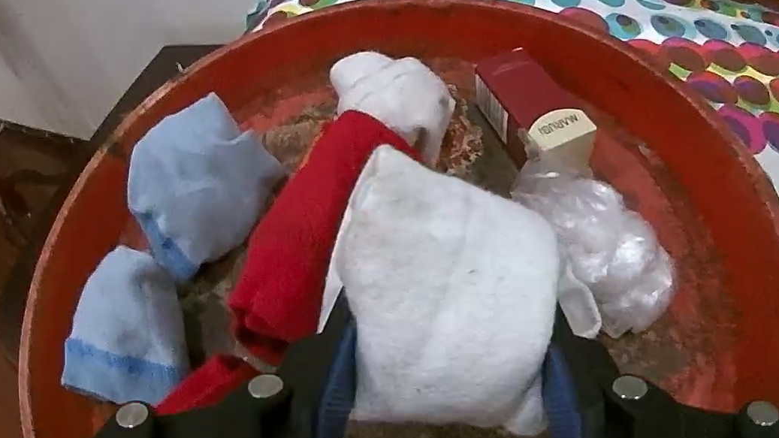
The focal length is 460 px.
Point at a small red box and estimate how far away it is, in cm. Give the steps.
Position in the image: (537, 119)
Opposite edges: (501, 138), (568, 93)
Size in the image = √((568 − 501)² + (138 − 93)²) = 81 px
Real size ≈ 3.6 cm
Depth = focal length × real size / size in the image = 460 × 3.6 / 81 = 20.4 cm
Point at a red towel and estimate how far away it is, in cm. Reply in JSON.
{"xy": [274, 301], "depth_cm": 12.1}
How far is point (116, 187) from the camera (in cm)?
19.6
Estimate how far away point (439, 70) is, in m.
0.252
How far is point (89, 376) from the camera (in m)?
0.129
